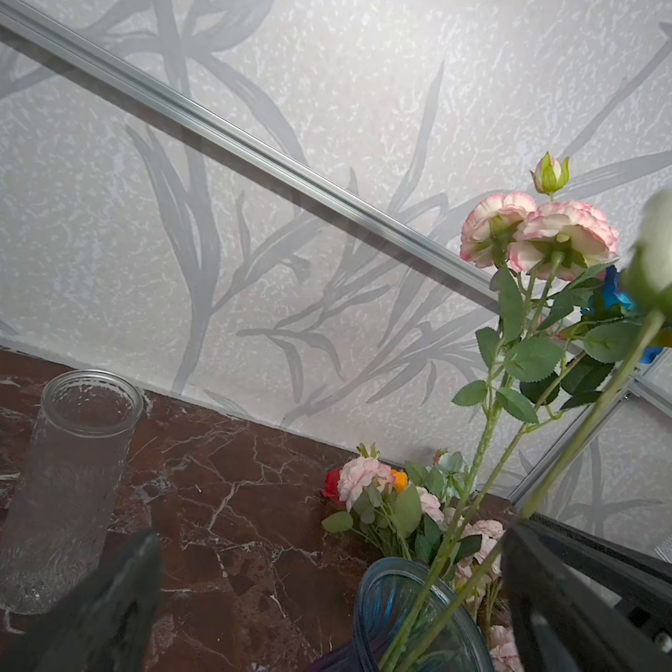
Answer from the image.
Query: Going to the vase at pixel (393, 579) after the frilly pink bloom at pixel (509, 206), would the gripper head right or left?
Result: left
Query: Were the frilly pink bloom and the vase swapped, would the camera then see the vase to the right or left of the frilly pink bloom?
Result: right
